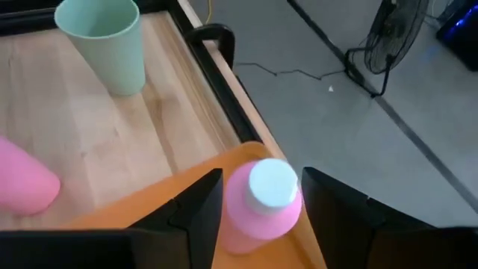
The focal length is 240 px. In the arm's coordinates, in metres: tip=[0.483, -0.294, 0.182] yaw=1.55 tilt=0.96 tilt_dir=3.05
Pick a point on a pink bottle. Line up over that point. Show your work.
Pink bottle: pixel (261, 205)
Where the gripper would land: (260, 190)
Gap right in the image ≈ 0.001 m
Gap up in the image ≈ -0.006 m
Image right, in the arm's axes = (cos(yaw), sin(yaw)) = (cos(1.55), sin(1.55)) = (0.021, 1.000)
Image up, in the arm's axes = (-sin(yaw), cos(yaw)) = (-1.000, 0.021)
Move = gap right × image right + gap up × image up = 0.001 × (0.021, 1.000) + (-0.006) × (-1.000, 0.021) = (0.006, 0.001) m
Target = tip + move = (0.483, -0.294) + (0.006, 0.001) = (0.489, -0.293) m
Distance to move = √(0.006² + 0.001²) = 0.006 m
Lined up before the move (within 0.02 m)? 0.006 < 0.02, so yes
